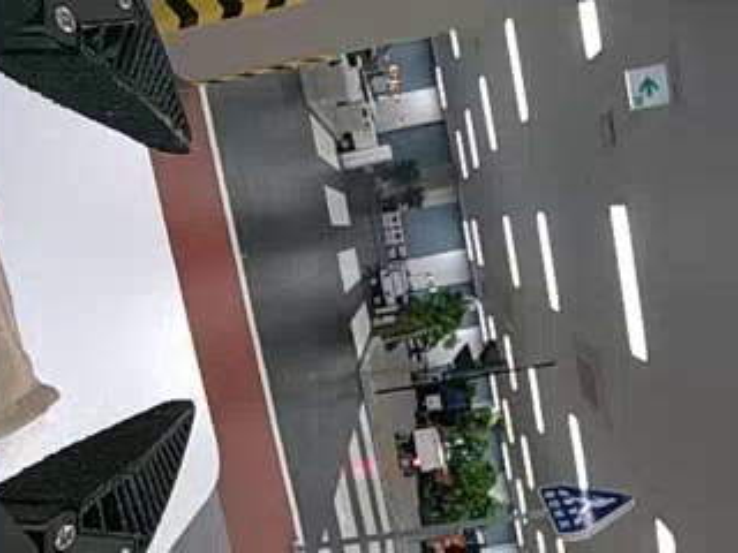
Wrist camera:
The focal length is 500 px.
Q: When you look at this picture and think about how far things are from the camera, which would you say is nearer, the point at (344, 441) or the point at (199, 109)?
A: point at (199, 109)
Q: How far away from the viewer does the point at (660, 127) sit? Give it in metres.
A: 3.06
Q: Where along the depth axis is the point at (681, 298), counting from the camera? Give it in metres.
A: 3.17
Q: Tell me the distance between the camera and the point at (104, 169). Give it in metres.
A: 0.47
Q: Estimate depth: the point at (363, 501). Give it in metres.
A: 5.31
Q: What distance is the point at (236, 86) from the camera at? Give it in metres.
A: 3.88
Q: What's the as-the-crow-flies distance from the point at (104, 169) to the point at (681, 298)? Give it in metres.
A: 3.55
